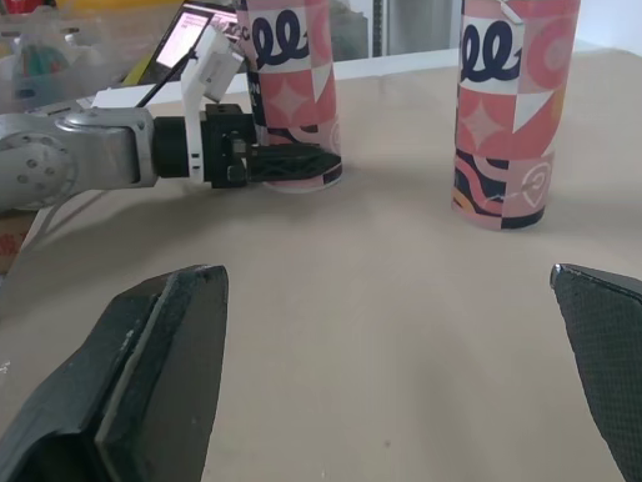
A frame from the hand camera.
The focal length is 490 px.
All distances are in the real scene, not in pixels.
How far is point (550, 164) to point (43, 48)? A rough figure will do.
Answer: roughly 51 in
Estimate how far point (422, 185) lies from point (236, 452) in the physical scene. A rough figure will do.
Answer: roughly 10 in
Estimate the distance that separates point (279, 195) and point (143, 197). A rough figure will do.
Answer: roughly 4 in
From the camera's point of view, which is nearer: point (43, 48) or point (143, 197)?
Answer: point (143, 197)
